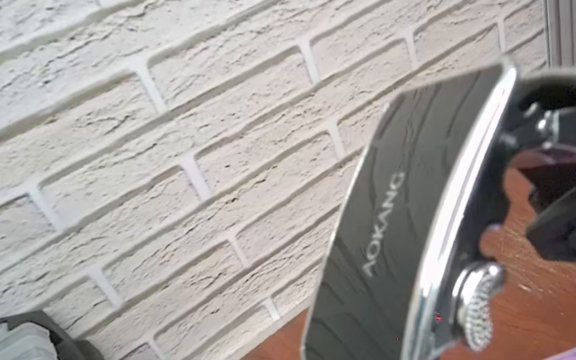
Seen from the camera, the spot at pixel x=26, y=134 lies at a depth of 492 mm.
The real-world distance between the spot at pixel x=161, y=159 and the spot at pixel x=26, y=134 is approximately 112 mm.
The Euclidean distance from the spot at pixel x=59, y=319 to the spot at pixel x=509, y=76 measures 533 mm.
